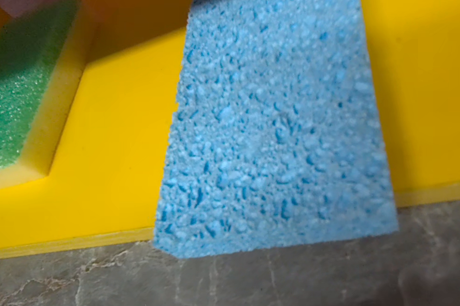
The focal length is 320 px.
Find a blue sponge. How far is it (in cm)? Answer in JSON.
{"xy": [279, 169], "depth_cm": 9.6}
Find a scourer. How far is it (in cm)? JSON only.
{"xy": [2, 138], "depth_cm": 15.5}
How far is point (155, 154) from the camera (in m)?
0.143
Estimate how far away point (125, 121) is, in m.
0.159
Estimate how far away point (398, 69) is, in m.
0.114
